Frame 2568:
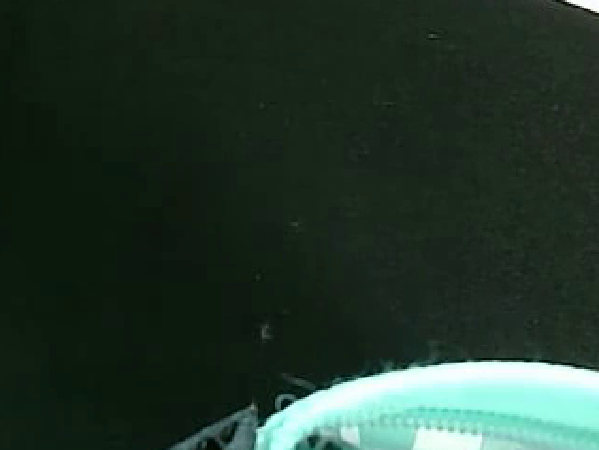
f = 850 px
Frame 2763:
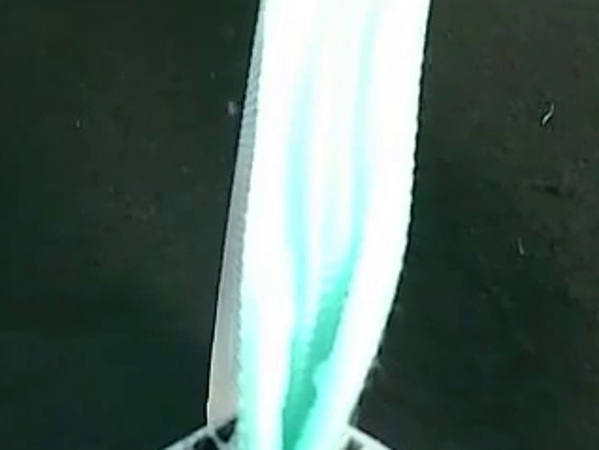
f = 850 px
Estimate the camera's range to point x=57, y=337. 30 centimeters
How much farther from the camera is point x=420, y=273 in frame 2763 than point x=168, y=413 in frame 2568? 5 centimeters
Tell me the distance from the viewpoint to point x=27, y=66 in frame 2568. 30 centimeters
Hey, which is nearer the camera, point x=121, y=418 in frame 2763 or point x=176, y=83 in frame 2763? Point x=121, y=418 in frame 2763
